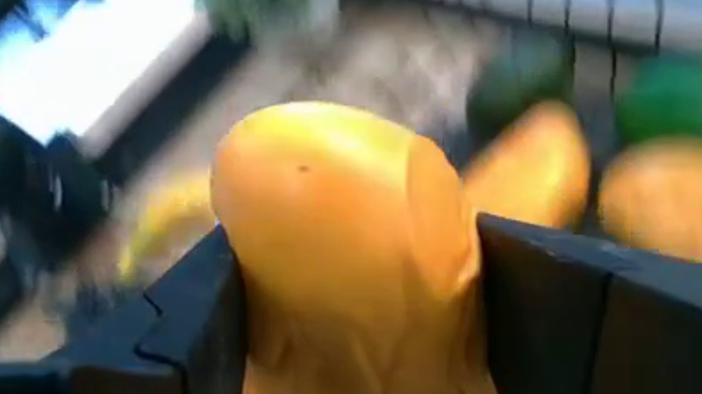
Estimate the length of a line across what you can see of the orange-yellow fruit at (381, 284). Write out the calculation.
Real size ≈ 3.5 cm
Opposite edges: (248, 307), (478, 269)
Apparent size = √((478 − 248)² + (307 − 269)²) = 233 px
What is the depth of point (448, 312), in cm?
8.3
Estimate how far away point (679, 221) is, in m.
0.264
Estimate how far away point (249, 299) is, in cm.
8.7
